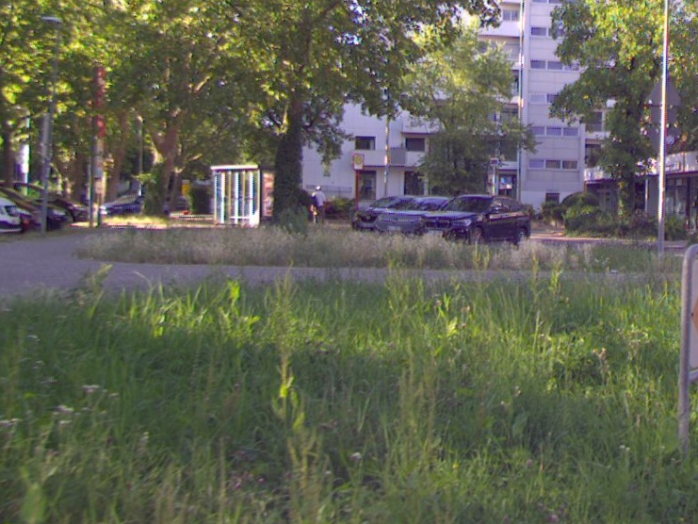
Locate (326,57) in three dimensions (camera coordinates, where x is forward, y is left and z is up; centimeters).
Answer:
(3376, 71, 697)

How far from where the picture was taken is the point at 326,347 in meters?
6.01

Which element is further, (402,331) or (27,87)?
(27,87)

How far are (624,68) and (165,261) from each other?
31920mm

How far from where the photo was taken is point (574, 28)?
44103mm

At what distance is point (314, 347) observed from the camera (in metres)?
6.02

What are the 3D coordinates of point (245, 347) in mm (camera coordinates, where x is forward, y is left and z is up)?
(5470, 540, -449)

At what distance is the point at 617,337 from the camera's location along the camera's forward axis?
655cm

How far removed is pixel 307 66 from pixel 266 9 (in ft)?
21.0

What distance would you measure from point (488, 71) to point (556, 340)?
221 feet

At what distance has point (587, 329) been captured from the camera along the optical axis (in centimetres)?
652

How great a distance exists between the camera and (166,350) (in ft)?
19.2

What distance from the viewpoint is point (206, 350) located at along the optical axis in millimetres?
5860

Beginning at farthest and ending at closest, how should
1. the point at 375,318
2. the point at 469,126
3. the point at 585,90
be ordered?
the point at 469,126 > the point at 585,90 > the point at 375,318

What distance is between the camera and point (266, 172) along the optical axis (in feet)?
130

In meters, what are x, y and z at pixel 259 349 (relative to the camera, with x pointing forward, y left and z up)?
(5.83, 0.50, -0.49)

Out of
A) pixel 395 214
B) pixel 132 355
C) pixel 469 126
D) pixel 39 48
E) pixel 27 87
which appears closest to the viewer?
pixel 132 355

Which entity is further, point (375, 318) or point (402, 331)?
point (375, 318)

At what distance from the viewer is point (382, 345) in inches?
239

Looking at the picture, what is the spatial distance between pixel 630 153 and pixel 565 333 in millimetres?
39002

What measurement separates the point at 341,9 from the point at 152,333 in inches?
1000

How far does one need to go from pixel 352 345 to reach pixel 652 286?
291 inches

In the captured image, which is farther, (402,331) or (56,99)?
(56,99)
